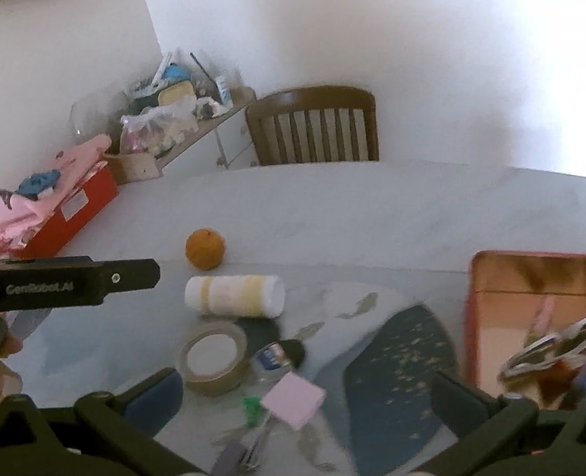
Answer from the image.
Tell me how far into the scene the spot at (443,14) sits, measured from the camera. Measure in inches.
Around 38.1 inches.
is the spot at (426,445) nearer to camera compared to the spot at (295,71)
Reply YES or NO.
YES
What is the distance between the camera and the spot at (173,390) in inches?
About 4.3 inches.
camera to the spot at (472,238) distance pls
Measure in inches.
Roughly 17.4 inches.
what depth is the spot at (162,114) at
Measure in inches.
The camera is 37.9 inches from the spot at (162,114).
